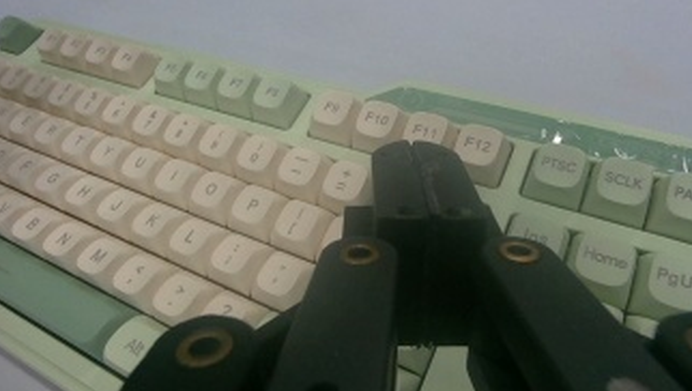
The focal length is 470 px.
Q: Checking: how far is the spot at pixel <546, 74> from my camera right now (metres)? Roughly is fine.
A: 0.22
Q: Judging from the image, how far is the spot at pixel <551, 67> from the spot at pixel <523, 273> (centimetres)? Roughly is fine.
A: 19
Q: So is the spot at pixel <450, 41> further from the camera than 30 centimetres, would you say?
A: nope
